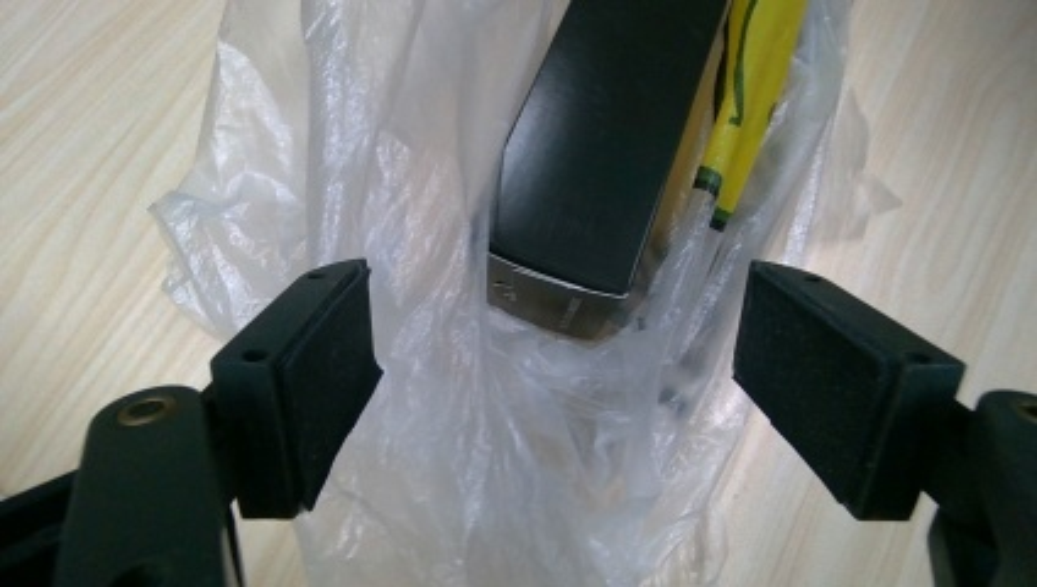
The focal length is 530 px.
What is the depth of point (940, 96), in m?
0.228
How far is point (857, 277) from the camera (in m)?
0.204
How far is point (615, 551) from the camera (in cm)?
17.5
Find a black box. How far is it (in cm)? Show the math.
Pixel: (595, 169)
Endpoints: (516, 123), (680, 180)
Size in the image = sqrt((680 - 516)**2 + (180 - 123)**2) = 174 px
Real size ~ 5.2 cm
Depth = focal length * real size / size in the image = 530 * 5.2 / 174 = 15.8 cm
